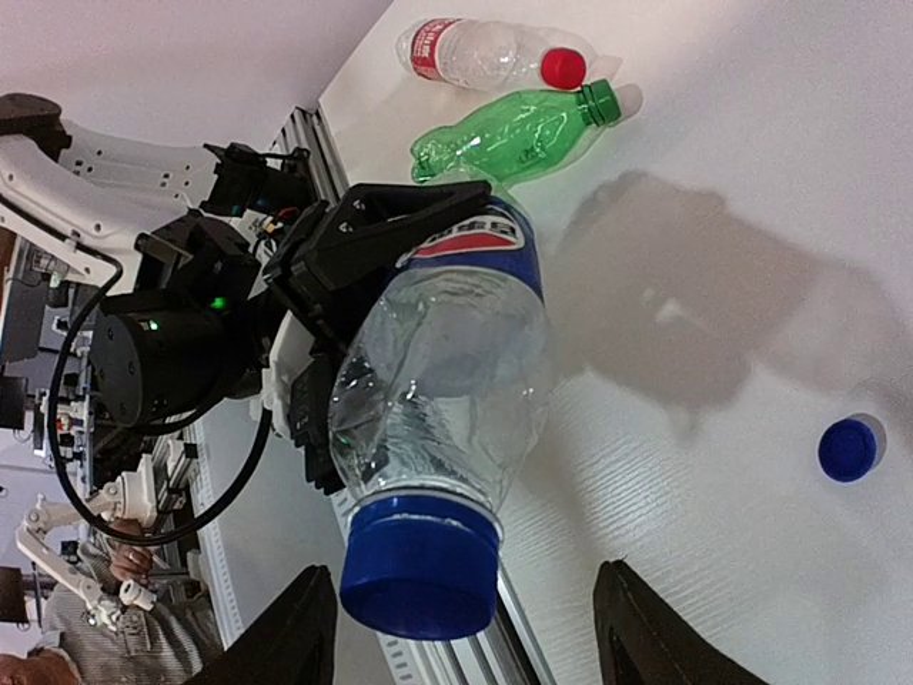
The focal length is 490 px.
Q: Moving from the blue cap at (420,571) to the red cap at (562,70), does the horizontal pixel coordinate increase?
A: Yes
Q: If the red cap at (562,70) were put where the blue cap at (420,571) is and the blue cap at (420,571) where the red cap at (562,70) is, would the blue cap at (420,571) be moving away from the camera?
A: Yes
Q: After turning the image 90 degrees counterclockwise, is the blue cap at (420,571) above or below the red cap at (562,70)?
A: Below
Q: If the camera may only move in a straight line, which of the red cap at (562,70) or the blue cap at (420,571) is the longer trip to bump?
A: The red cap
